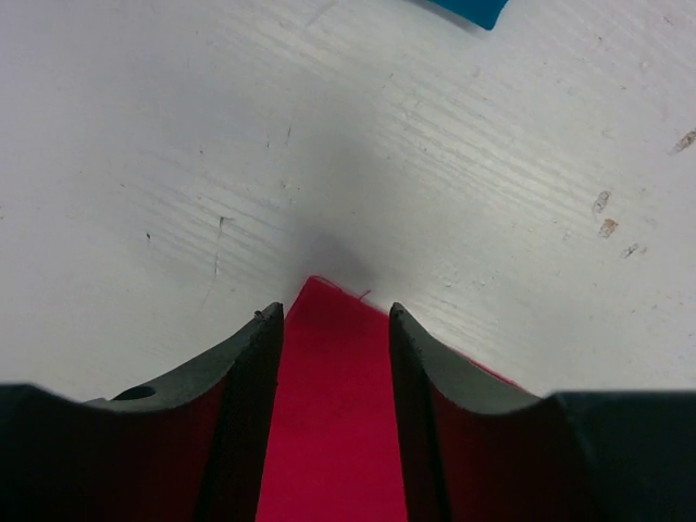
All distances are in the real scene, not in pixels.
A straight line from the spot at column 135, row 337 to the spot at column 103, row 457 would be 140 mm long.
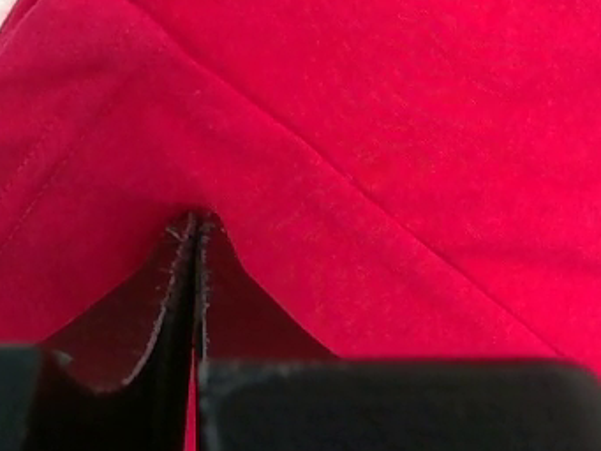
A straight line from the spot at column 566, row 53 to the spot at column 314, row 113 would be 60 mm long.
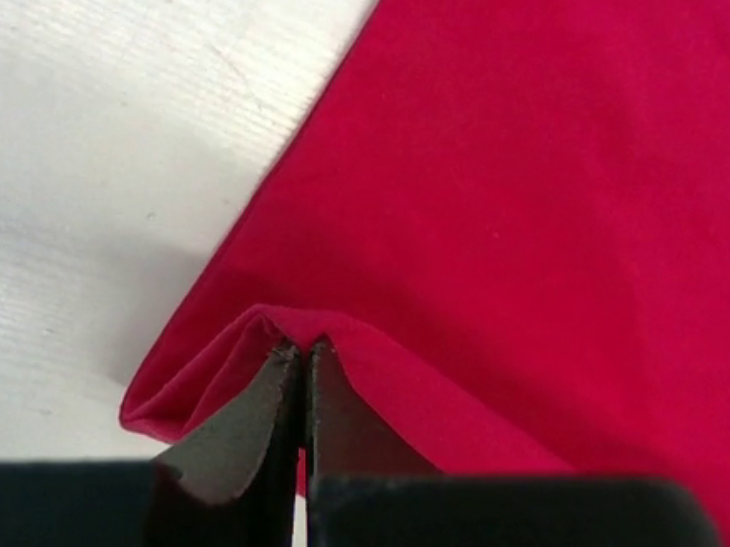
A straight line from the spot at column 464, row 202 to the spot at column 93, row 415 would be 144 mm long.
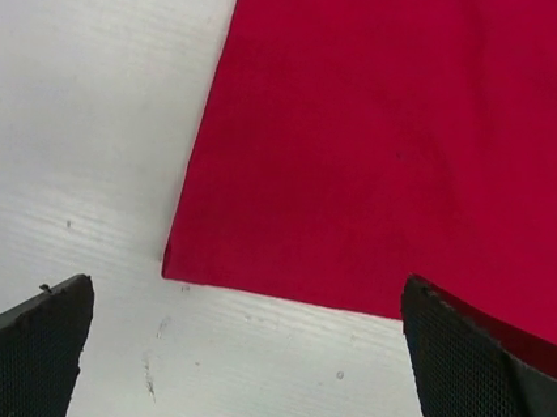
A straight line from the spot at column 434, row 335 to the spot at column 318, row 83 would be 143 mm long.
